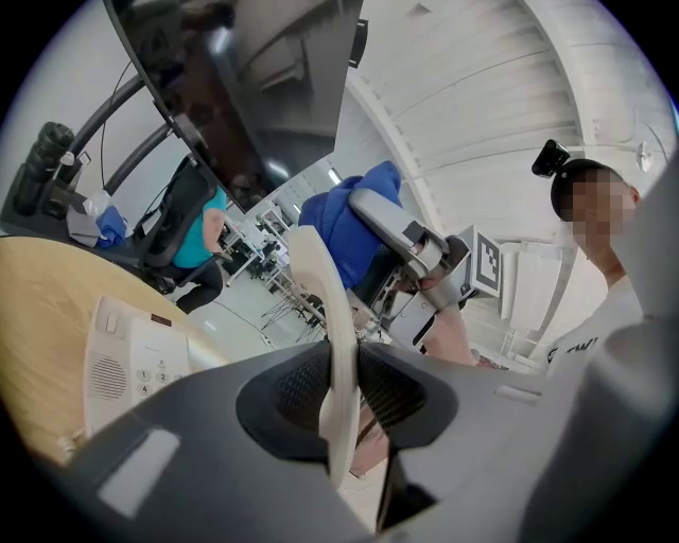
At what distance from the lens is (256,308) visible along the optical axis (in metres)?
2.542

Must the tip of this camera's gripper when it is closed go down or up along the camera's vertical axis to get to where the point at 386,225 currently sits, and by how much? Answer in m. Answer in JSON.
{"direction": "up", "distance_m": 0.089}

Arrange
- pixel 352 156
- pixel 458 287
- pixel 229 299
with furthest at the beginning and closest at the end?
1. pixel 352 156
2. pixel 229 299
3. pixel 458 287

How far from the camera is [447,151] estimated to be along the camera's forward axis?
4.426 ft

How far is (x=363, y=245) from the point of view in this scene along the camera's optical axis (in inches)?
6.20

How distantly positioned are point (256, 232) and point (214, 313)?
4.689 feet

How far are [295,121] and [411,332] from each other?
33.15 inches

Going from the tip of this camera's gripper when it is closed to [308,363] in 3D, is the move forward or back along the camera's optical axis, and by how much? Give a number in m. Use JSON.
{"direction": "back", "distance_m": 0.035}

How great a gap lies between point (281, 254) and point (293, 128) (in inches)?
157.04

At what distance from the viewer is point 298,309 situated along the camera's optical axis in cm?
439.9

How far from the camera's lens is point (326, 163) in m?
2.936

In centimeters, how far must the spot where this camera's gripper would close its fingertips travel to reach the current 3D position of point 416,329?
8.1

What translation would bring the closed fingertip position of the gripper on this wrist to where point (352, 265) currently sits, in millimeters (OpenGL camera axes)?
(3, 53, -49)

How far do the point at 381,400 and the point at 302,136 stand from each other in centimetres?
93.7

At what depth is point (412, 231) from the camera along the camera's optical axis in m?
0.136

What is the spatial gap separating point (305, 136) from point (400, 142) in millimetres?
1516

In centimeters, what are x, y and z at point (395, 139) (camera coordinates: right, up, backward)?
(62.3, 147.2, -153.8)

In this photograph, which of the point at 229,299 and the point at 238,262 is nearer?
the point at 229,299

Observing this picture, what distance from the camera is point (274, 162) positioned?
66.7cm

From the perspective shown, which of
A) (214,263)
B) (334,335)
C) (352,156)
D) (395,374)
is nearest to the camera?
(395,374)

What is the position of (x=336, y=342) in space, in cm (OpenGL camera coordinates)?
(-0.3, -5.0, -9.7)

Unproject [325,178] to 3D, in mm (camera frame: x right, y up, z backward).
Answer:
(-381, 1977, -3388)

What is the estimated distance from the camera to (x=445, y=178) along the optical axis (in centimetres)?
161.4

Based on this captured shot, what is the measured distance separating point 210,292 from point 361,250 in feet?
4.484

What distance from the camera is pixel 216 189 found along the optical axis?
2.118 ft

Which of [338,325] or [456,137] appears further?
[456,137]
